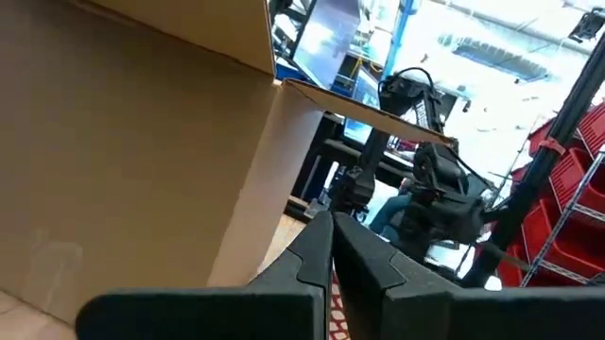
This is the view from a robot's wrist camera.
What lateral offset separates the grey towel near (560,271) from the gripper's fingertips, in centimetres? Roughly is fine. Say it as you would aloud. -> not in the image
Find an open cardboard box and give the pixel. -> (133,142)
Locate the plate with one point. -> no plate visible
